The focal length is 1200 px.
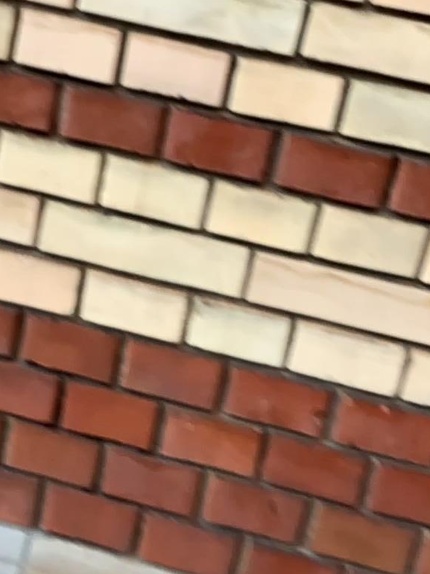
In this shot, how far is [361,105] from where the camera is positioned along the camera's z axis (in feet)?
4.25

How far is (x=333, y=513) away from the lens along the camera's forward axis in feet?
4.77

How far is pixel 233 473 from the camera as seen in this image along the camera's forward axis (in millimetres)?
1453

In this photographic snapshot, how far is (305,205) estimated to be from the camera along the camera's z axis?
1336mm

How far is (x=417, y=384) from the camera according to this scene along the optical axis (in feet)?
4.57

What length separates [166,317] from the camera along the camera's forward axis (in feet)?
4.58

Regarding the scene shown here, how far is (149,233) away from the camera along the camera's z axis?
4.48 feet

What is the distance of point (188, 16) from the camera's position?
50.4 inches

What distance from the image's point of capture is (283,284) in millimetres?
1370
